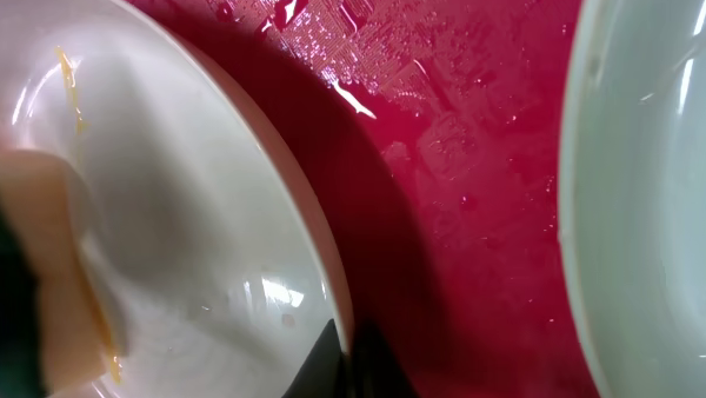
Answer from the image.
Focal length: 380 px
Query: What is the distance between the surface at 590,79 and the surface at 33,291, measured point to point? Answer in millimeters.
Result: 171 mm.
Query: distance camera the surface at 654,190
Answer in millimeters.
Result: 62 mm.
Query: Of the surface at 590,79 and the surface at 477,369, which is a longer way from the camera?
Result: The surface at 477,369.
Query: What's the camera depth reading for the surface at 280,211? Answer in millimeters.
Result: 95 mm.
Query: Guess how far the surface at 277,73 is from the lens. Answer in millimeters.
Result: 89 mm.
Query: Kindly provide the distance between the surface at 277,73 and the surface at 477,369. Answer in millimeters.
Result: 82 mm.
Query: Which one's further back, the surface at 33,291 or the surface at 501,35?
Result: The surface at 33,291.
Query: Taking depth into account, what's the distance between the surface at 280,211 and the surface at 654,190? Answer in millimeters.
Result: 75 mm.
